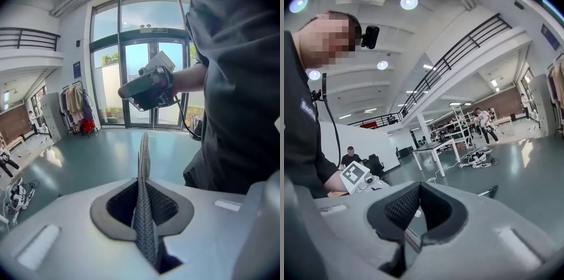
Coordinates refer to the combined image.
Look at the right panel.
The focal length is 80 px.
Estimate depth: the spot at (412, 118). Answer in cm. 486.2 cm
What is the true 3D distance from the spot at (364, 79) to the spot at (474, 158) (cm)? 697.2 cm
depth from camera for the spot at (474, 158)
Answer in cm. 170.5 cm
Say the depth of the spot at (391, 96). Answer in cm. 592.6 cm
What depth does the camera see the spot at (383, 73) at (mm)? 4231 mm
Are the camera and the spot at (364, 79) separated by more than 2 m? Yes
